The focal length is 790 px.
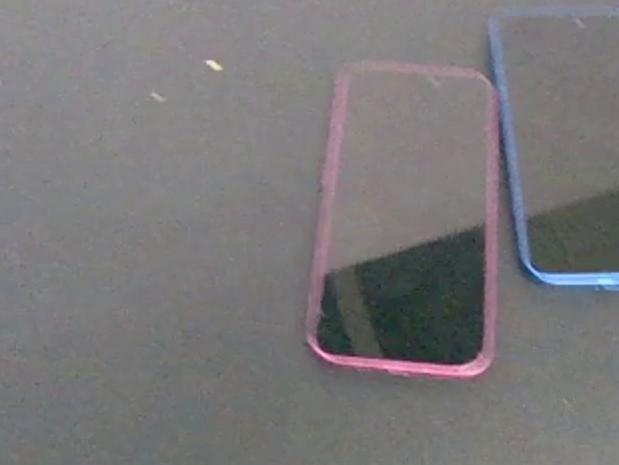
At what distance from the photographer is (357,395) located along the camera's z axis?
30.2 cm

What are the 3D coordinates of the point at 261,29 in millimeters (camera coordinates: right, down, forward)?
(-24, -101, 396)

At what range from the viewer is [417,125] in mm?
365

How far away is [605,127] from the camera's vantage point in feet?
1.158

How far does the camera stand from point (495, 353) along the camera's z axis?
30.9 centimetres

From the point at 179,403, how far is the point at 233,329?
36 millimetres

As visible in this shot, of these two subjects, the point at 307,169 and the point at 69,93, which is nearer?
the point at 307,169

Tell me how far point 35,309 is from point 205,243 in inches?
2.91

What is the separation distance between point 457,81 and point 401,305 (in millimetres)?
122

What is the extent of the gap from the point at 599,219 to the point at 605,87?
7.3 cm

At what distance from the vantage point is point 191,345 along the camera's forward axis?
0.314m

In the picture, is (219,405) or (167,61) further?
(167,61)

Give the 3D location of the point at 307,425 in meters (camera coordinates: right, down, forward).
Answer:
(-0.001, 0.073, 0.297)

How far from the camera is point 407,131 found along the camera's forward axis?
1.191 feet

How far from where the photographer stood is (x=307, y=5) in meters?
0.404

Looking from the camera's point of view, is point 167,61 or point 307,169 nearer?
point 307,169

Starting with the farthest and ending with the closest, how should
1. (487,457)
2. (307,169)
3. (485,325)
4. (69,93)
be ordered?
1. (69,93)
2. (307,169)
3. (485,325)
4. (487,457)

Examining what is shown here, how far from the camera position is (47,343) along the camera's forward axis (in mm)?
316

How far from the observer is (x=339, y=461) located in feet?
0.950

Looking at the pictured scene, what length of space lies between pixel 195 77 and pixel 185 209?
74 mm

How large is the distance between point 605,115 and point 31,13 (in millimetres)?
286

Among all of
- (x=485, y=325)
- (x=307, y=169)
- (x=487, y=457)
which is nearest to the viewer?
(x=487, y=457)

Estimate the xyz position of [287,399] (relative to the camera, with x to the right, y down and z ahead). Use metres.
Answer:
(-0.008, 0.064, 0.302)
